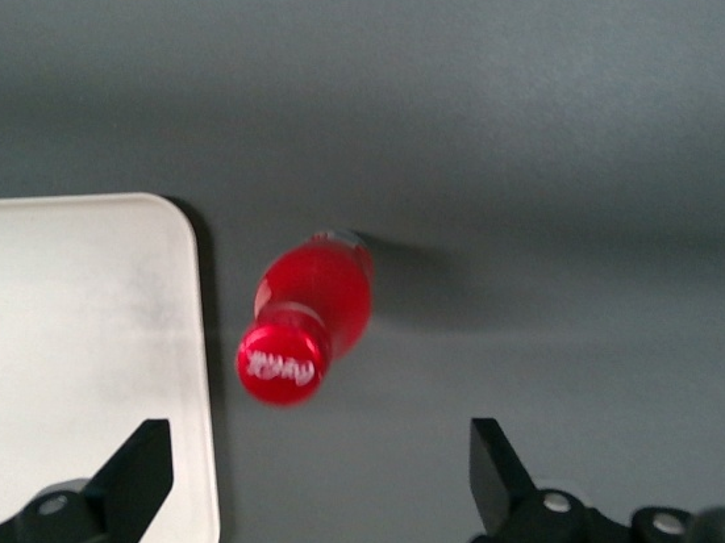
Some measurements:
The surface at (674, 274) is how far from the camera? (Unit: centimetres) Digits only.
32.4
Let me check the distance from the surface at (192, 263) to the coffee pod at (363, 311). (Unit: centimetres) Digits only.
no coffee pod in view
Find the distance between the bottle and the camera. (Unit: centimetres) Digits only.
14.7
